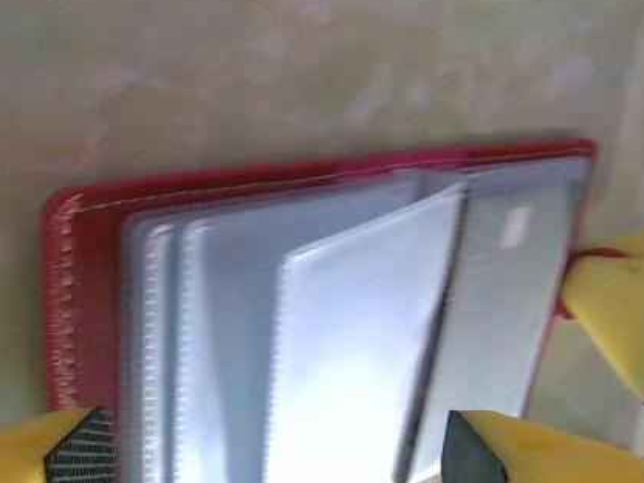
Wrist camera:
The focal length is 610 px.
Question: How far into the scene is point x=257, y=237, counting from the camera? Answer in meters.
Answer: Roughly 0.101 metres

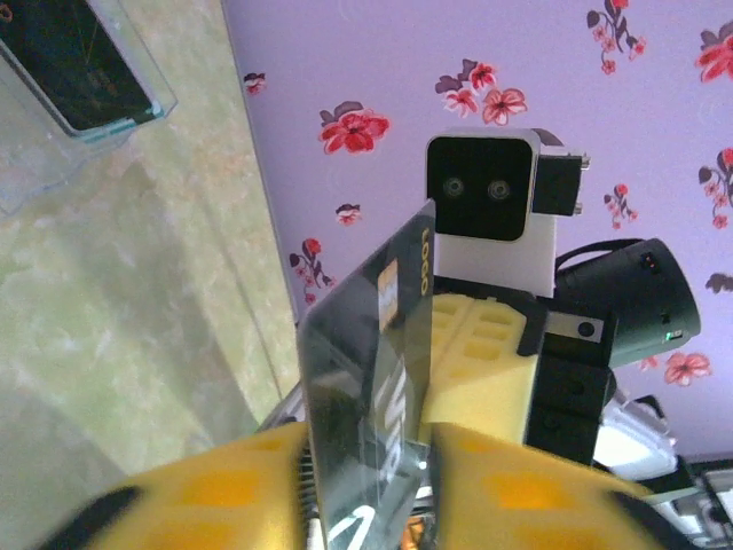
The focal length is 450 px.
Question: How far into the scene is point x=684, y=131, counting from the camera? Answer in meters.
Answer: Roughly 0.671 metres

